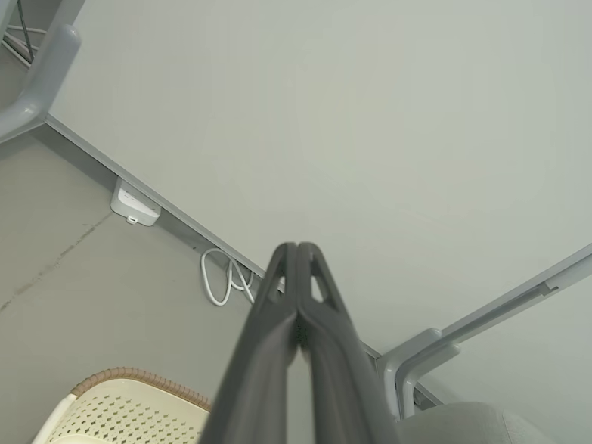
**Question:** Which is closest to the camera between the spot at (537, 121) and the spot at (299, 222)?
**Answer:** The spot at (537, 121) sits closer.

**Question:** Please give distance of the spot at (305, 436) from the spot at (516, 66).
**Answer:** 75.5 centimetres or so.

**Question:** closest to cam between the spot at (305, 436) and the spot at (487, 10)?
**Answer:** The spot at (487, 10), I think.

